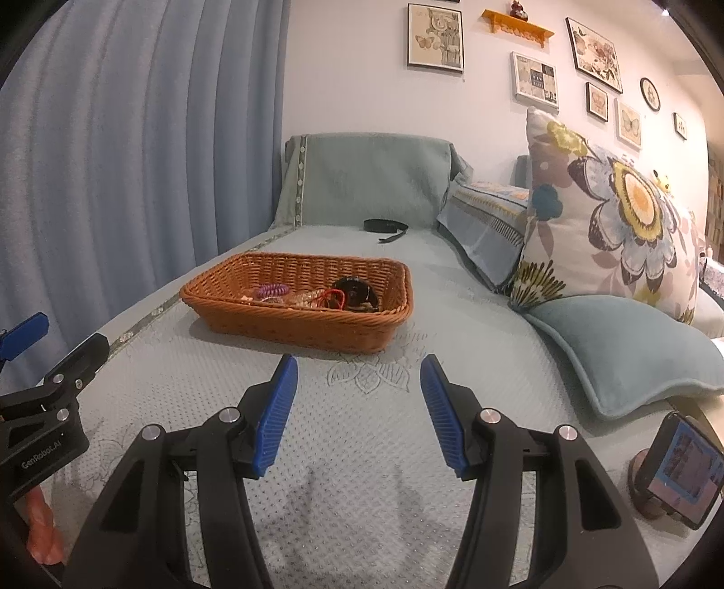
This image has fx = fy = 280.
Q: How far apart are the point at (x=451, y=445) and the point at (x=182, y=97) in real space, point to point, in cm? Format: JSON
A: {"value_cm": 89.6}
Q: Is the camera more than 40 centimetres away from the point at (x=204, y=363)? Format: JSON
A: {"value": false}
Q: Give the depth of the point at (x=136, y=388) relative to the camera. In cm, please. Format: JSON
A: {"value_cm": 22.2}
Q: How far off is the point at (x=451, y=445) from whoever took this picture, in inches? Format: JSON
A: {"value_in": 2.8}
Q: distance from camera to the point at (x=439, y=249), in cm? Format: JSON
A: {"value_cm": 84.8}
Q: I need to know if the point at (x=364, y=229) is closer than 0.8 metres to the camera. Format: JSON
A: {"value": false}
